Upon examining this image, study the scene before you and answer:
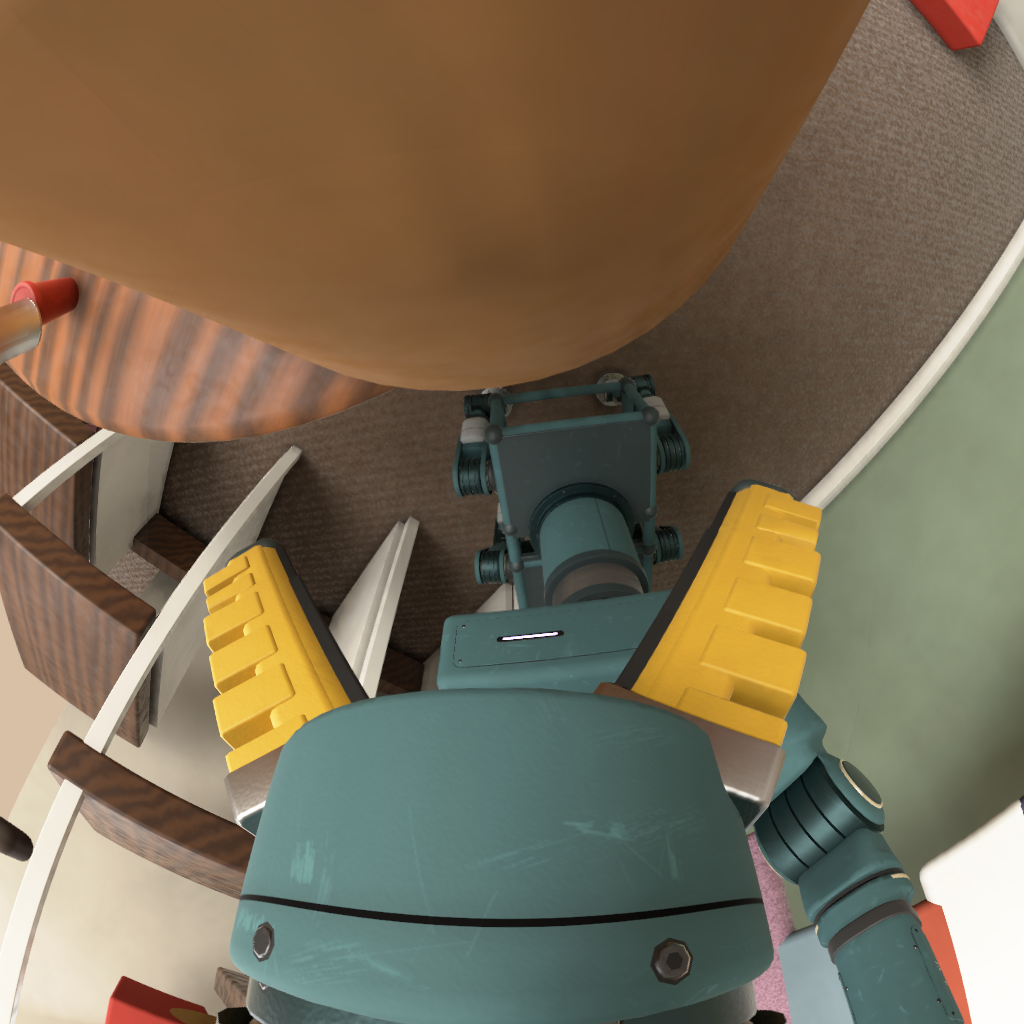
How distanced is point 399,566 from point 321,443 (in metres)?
0.441

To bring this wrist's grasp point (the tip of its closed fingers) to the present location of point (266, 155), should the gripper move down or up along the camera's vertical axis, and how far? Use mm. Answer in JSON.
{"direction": "up", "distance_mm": 58}

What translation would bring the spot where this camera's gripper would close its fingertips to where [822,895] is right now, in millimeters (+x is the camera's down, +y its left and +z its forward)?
(303, -257, 108)

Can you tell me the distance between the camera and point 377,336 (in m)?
0.161

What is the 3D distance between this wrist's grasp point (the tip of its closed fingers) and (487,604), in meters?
1.517

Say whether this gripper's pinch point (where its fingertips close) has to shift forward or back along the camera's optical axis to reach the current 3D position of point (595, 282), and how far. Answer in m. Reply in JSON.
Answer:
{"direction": "forward", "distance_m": 0.030}

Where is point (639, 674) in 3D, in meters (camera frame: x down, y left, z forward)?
(0.025, -0.019, 0.065)

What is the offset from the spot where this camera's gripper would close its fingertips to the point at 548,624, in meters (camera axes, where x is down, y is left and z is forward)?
(0.103, -0.039, 0.347)

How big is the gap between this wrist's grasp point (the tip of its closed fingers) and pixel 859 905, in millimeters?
396

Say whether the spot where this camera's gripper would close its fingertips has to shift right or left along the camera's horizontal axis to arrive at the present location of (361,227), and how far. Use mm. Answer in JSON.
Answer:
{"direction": "left", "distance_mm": 25}

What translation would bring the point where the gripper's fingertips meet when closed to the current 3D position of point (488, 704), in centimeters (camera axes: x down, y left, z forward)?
(0.7, 0.0, -7.5)

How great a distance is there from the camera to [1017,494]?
0.708m

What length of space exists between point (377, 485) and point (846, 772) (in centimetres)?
132.6

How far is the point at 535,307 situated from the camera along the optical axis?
15.7 centimetres

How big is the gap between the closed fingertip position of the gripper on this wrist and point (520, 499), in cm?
70.3

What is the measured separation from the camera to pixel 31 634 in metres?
0.652

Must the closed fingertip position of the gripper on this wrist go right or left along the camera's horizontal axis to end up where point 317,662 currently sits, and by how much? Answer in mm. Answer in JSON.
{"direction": "left", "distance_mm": 32}

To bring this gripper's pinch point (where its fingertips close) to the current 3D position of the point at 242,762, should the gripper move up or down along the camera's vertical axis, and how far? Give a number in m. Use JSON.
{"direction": "down", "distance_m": 0.026}

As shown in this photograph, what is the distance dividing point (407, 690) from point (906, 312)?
2.227 meters

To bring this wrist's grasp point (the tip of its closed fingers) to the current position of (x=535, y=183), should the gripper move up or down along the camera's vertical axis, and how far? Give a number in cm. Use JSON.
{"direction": "up", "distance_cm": 7.1}
